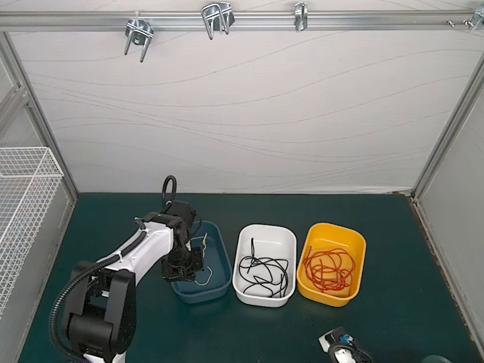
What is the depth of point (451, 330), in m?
0.934
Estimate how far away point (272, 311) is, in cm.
97.3
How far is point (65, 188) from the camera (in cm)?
120.4
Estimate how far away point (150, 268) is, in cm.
64.2
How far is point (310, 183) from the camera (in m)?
1.239
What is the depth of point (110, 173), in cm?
120.1
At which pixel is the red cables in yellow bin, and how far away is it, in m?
(331, 269), 1.044 m
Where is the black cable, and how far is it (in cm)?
(269, 275), 102.9 cm
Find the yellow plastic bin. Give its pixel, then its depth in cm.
(330, 268), 104.5 cm
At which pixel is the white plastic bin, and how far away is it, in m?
(266, 256), 1.064 m
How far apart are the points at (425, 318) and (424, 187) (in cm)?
48.0
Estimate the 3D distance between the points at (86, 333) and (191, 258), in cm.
35.3
